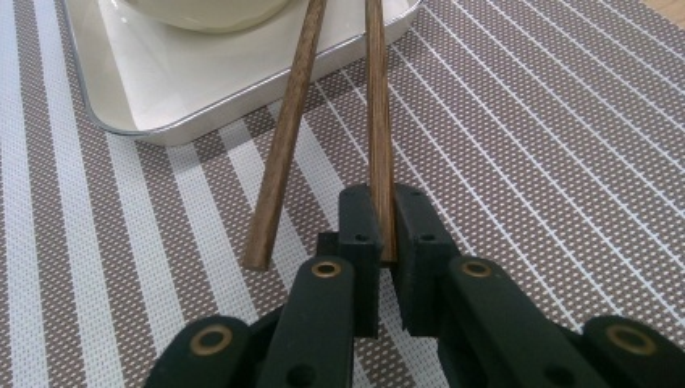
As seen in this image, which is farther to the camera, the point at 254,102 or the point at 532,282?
the point at 254,102

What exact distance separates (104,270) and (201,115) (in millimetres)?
65

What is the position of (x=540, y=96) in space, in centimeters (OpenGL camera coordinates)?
(7.7, 3.8, -13.5)

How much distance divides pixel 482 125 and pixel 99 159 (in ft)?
0.51

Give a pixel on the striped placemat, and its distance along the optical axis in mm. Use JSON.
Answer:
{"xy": [533, 152], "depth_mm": 125}

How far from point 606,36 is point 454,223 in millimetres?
108

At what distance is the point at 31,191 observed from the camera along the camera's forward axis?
0.14 meters

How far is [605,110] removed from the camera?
130 millimetres

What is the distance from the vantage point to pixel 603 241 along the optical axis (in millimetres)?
110

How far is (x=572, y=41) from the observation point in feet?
0.48

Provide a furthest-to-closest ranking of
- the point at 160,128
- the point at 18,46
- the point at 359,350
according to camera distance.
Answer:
1. the point at 18,46
2. the point at 160,128
3. the point at 359,350

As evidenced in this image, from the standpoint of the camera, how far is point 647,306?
0.332 feet

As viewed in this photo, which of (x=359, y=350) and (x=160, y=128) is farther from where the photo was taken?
(x=160, y=128)

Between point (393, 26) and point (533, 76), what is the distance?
6.0 centimetres

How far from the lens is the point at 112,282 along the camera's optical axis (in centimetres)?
12.1

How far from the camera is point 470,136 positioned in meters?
0.13

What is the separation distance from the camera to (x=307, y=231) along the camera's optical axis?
0.398 feet

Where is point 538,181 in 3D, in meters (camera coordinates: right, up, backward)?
(0.068, 0.004, -0.121)

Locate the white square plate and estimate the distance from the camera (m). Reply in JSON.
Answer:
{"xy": [146, 89], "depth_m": 0.156}
